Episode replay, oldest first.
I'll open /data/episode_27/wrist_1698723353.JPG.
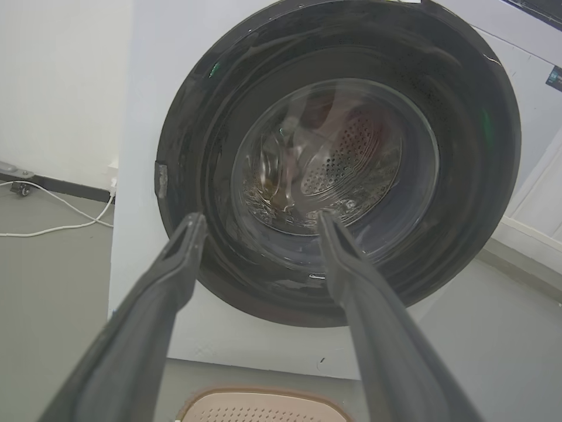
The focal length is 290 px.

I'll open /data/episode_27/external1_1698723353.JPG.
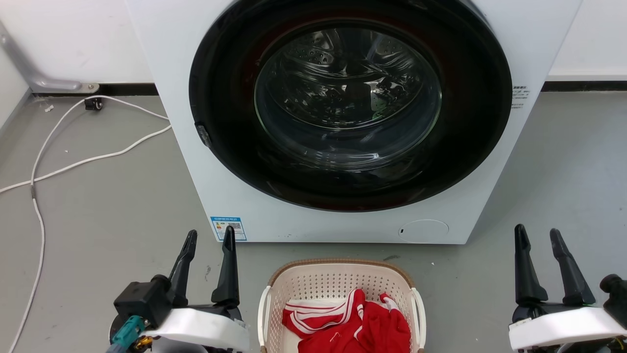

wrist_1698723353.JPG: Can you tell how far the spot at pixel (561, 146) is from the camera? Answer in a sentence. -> The estimated depth of the spot at pixel (561, 146) from the camera is 1281 millimeters.
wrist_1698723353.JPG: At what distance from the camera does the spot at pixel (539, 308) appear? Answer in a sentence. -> Looking through the camera, the spot at pixel (539, 308) is about 1281 millimeters away.
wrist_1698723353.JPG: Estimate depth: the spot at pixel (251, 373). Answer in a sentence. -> The spot at pixel (251, 373) appears at a camera distance of 670 millimeters.
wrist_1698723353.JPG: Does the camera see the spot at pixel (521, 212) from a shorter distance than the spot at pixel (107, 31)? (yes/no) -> No.
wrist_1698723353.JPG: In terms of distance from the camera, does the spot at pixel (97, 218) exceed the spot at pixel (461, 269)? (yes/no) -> Yes.
